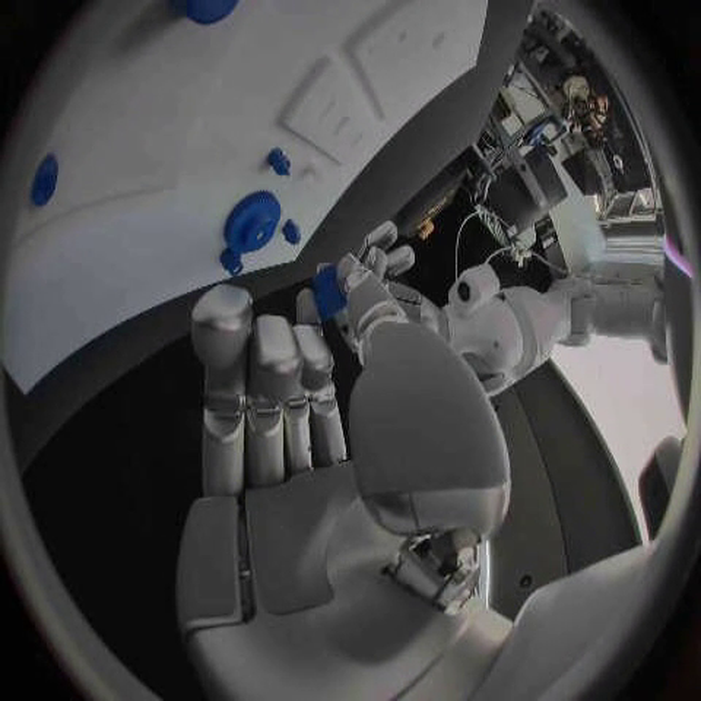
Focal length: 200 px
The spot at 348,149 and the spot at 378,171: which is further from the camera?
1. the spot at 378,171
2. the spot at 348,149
1.
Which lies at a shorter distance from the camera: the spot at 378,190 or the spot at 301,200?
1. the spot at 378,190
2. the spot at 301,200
2.
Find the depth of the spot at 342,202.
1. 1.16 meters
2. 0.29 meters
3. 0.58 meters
2.
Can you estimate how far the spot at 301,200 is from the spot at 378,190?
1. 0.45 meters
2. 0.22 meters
2.
